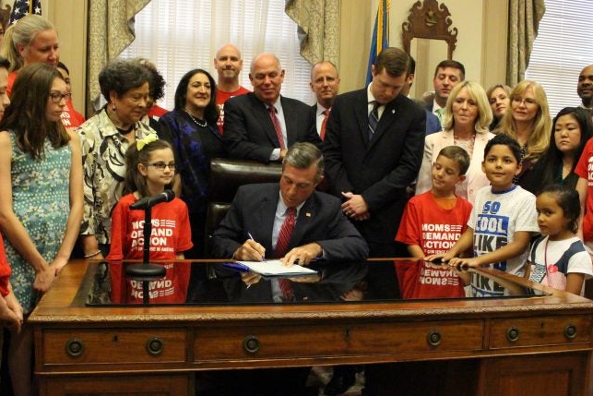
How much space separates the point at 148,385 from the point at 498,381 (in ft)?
3.78

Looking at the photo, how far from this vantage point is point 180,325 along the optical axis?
212 cm

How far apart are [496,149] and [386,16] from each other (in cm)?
273

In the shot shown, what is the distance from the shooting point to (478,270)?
307 cm

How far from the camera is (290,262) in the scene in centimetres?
288

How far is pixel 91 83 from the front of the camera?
559 cm

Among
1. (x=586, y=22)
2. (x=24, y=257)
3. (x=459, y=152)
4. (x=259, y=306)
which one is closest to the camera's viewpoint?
(x=259, y=306)

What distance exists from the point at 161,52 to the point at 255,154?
2.64 m

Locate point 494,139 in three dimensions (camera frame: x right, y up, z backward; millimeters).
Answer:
(963, 282, -3557)

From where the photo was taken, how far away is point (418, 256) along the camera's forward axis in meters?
3.63

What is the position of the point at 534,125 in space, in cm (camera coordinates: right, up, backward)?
(132, 40, -407)

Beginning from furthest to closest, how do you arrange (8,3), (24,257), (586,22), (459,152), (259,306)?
(586,22), (8,3), (459,152), (24,257), (259,306)

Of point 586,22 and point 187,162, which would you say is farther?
point 586,22

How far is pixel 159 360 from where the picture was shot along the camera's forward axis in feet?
6.95

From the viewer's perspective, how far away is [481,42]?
22.2ft

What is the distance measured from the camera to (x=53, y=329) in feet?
6.69

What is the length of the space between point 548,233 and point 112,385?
2.04m

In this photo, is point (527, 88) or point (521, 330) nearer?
point (521, 330)

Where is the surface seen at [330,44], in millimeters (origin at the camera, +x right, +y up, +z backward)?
(289, 1299, -6202)

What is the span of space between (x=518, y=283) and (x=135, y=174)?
1.67 m

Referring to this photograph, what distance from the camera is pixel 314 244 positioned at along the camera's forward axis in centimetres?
308

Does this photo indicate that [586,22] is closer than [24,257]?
No

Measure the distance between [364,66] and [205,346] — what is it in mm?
4700
